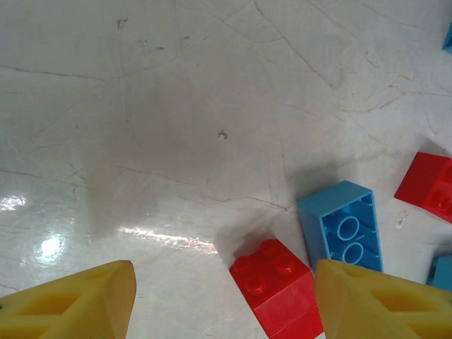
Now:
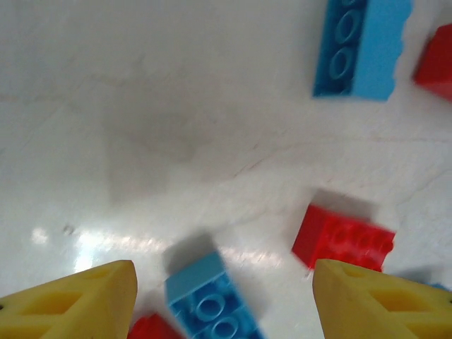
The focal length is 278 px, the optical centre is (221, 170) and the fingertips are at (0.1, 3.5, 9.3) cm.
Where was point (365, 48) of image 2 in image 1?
out of view
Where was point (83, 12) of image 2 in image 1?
out of view
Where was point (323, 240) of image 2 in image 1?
[440, 183]
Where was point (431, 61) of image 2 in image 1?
out of view
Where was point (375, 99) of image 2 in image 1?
out of view
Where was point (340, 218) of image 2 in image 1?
out of view
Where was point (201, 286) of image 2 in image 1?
[349, 203]
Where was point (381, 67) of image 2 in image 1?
out of view
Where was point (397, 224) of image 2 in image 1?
out of view
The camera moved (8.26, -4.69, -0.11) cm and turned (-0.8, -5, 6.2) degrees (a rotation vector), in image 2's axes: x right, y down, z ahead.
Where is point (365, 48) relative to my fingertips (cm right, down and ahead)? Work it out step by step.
In image 1: out of view, so can't triangulate
Depth by eye ≈ 11.2 cm
Right of the camera = (x - centre x) × depth / focal length = (365 - 221) × 11.2 / 278 = 5.8 cm
Down from the camera = (y - centre y) × depth / focal length = (48 - 170) × 11.2 / 278 = -4.9 cm
Offset = (right, down, depth) - fingertips = (5.8, -4.9, 11.2) - (0.1, 3.5, 9.3) = (5.7, -8.4, 1.9) cm
If I closed now, would that point be between the fingertips? no
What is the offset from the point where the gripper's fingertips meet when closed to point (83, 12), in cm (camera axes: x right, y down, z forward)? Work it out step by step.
In image 1: out of view, so can't triangulate
Depth by eye ≈ 11.3 cm
Right of the camera = (x - centre x) × depth / focal length = (83 - 221) × 11.3 / 278 = -5.6 cm
Down from the camera = (y - centre y) × depth / focal length = (12 - 170) × 11.3 / 278 = -6.4 cm
Offset = (right, down, depth) - fingertips = (-5.6, -6.4, 11.3) - (0.1, 3.5, 9.3) = (-5.7, -9.9, 2.0) cm
If I closed now, would that point be between the fingertips? no
